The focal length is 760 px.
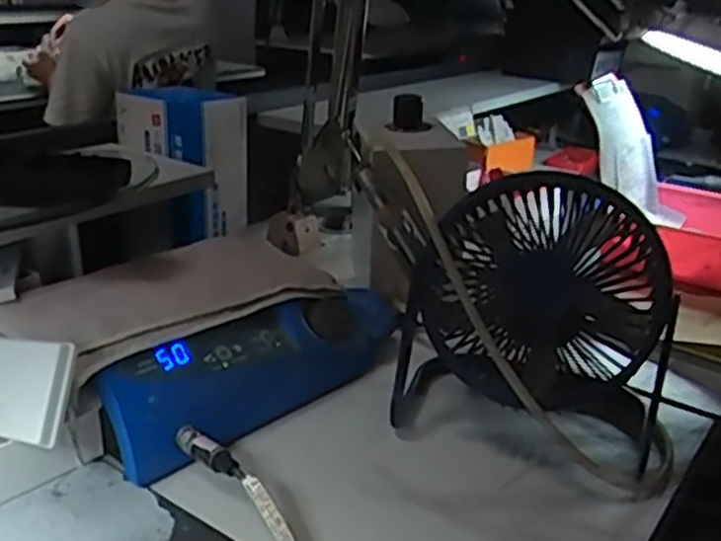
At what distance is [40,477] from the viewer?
0.474m

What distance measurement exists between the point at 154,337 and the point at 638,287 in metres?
0.350

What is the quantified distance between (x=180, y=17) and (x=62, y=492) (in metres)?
1.372

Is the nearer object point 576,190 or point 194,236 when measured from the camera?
point 576,190

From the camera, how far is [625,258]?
22.07 inches

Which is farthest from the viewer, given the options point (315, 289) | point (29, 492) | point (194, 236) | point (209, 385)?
point (194, 236)

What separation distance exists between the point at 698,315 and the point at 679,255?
107 mm

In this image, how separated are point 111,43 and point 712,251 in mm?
1255

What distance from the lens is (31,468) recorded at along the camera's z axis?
46.7 cm

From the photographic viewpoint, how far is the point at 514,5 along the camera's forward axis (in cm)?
112.5

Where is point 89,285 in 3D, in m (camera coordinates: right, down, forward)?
(-0.205, 0.012, 0.574)

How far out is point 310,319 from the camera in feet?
1.990

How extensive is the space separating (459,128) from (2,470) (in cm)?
74.2

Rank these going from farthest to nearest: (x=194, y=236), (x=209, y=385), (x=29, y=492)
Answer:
(x=194, y=236) → (x=209, y=385) → (x=29, y=492)

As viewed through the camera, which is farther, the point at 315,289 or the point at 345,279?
the point at 345,279

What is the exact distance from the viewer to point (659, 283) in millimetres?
542

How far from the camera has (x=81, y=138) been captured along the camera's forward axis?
78.8 centimetres

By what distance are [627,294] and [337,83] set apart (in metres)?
0.381

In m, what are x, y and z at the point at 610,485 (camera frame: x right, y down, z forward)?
(0.167, 0.143, 0.508)

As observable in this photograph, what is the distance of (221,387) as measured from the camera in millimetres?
538

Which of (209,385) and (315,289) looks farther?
(315,289)

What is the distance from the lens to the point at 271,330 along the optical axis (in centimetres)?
57.7

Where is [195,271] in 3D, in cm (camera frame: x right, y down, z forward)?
(-13.1, 0.1, 60.2)
